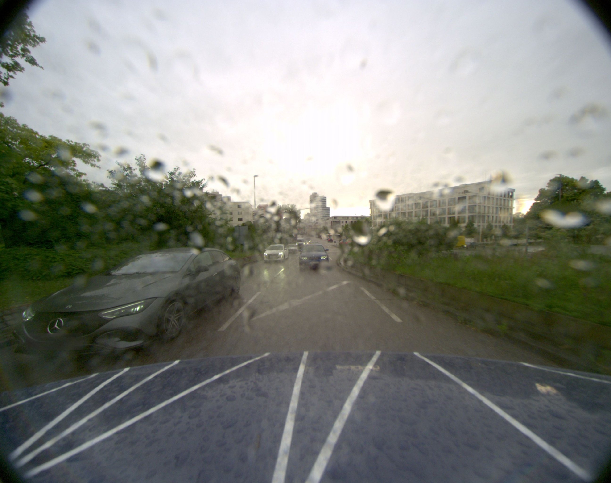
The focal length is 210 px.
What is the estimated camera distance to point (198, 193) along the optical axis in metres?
12.4

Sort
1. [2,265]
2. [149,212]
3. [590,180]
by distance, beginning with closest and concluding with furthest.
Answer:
1. [2,265]
2. [149,212]
3. [590,180]

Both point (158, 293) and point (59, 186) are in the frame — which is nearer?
point (158, 293)

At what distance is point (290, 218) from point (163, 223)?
114 feet

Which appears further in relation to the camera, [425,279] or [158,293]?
[425,279]

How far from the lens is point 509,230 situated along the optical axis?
70224 mm

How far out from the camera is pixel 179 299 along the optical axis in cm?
377

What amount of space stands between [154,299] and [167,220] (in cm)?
994

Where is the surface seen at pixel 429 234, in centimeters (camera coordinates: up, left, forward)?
(36, -473, 829)

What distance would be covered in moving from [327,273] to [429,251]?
4755mm

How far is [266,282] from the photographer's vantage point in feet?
30.0

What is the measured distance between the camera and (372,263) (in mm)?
8974

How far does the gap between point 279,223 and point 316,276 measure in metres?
37.9

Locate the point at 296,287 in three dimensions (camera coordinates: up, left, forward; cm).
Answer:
(-161, 36, 790)

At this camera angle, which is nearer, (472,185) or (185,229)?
(185,229)

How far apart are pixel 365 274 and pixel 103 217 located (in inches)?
496

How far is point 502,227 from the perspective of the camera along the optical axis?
71.5 m

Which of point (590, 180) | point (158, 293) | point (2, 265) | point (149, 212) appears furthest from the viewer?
point (590, 180)

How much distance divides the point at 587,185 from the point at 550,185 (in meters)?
3.51

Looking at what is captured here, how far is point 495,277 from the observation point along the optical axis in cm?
465

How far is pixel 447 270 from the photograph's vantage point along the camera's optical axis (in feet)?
20.8

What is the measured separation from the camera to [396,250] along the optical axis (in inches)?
393

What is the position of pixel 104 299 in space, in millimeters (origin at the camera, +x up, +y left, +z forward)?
(-822, 3018, 3206)
